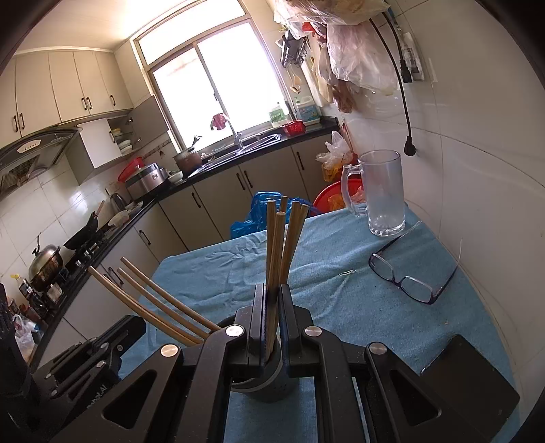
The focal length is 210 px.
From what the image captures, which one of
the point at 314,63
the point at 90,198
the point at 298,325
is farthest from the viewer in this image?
the point at 90,198

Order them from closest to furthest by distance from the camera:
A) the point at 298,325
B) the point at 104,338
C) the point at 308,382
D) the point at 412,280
the point at 298,325 < the point at 104,338 < the point at 308,382 < the point at 412,280

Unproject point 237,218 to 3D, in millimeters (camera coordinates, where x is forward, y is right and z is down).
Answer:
(1538, -233, -127)

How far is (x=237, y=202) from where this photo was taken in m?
1.472

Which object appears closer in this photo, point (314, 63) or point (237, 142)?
point (314, 63)

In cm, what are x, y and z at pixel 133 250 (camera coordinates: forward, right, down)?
(112.9, -86.2, 9.9)

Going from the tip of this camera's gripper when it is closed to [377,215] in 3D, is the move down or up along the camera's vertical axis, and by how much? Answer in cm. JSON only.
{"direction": "up", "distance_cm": 7.4}

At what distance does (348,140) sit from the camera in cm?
103.2

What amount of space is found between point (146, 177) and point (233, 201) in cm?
73.2

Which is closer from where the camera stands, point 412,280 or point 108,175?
point 412,280

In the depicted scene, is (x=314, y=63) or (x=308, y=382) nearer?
(x=308, y=382)

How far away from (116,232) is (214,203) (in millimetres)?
733

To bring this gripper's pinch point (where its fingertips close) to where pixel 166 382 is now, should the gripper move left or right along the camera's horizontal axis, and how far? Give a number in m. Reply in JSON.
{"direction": "left", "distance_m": 0.033}

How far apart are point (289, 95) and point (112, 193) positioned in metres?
1.824

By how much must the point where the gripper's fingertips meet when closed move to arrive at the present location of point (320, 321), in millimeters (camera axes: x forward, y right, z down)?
(145, 73, 87)

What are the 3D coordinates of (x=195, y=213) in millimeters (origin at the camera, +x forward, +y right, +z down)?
(1530, -564, -168)

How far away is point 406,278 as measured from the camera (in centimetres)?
26.4

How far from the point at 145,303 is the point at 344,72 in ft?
2.639

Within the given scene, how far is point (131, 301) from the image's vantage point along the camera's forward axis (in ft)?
0.502

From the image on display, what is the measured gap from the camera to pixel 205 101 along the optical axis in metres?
1.599

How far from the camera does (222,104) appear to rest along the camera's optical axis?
5.260 feet

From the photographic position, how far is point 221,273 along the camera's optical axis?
17.77 inches

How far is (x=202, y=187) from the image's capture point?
4.649 ft

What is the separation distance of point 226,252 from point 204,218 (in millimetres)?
1117

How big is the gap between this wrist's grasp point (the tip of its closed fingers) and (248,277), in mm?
287

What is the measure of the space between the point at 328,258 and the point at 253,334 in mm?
318

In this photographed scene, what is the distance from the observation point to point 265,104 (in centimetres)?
160.5
